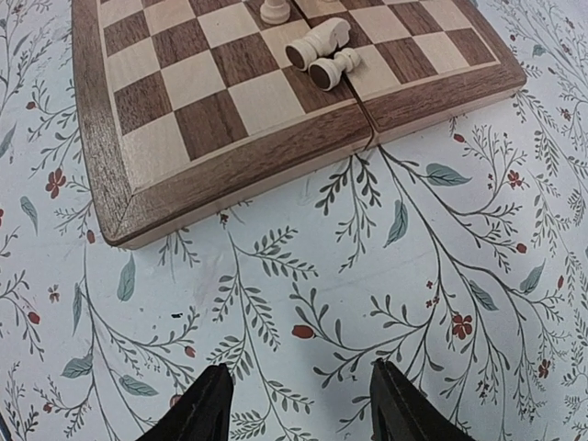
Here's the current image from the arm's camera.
In the actual world, point column 242, row 11 is how far from point column 306, row 181? Answer: roughly 0.111 m
how far point column 313, row 406 from point column 519, row 291 Answer: Close to 0.147 m.
How far off is point column 306, row 181 from whoever took this picture? Answer: Point column 306, row 181 sits about 0.168 m away.
Depth to point column 242, row 11, please. Answer: I'd estimate 0.158 m.
How far off is point column 375, row 137 from whoever took this picture? Answer: Maybe 0.155 m.
From where this photo was taken, how far away is point column 385, row 262? Answer: Close to 0.162 m.
